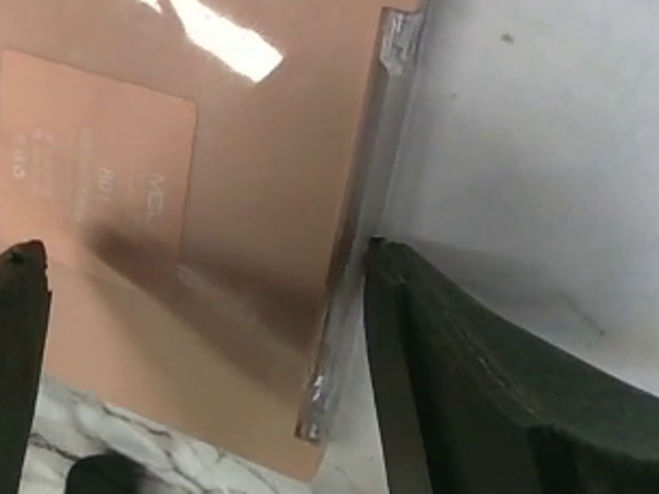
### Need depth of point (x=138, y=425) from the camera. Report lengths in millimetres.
roughly 191 mm

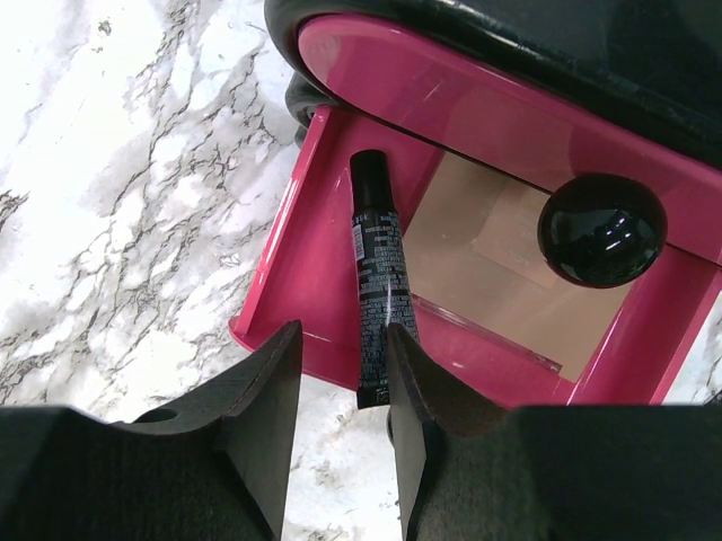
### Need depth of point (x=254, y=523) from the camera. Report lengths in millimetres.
roughly 87 mm

